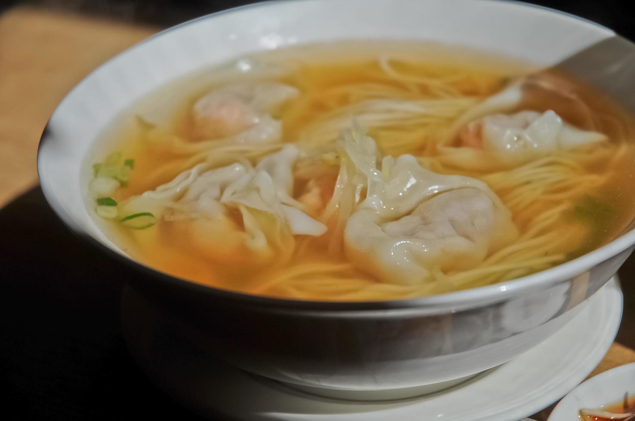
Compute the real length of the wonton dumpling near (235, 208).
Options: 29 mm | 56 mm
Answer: 56 mm
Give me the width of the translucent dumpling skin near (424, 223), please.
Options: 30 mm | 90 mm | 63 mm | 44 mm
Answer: 44 mm
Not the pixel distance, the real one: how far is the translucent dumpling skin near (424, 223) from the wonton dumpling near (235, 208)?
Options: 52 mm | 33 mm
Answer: 52 mm
